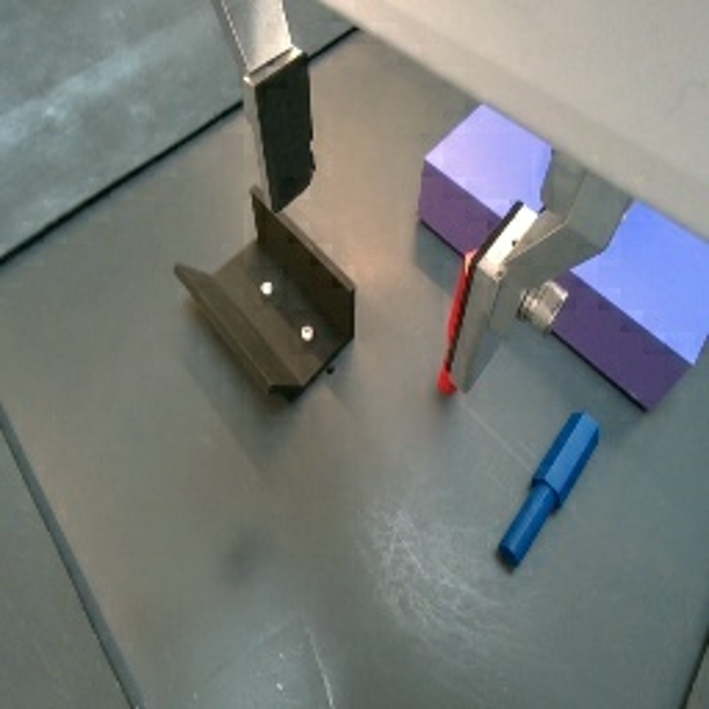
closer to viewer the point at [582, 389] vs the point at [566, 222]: the point at [566, 222]
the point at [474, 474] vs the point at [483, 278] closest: the point at [483, 278]
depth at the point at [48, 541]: 0.276 m
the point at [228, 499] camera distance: 0.298 m
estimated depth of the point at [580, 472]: 0.296 m
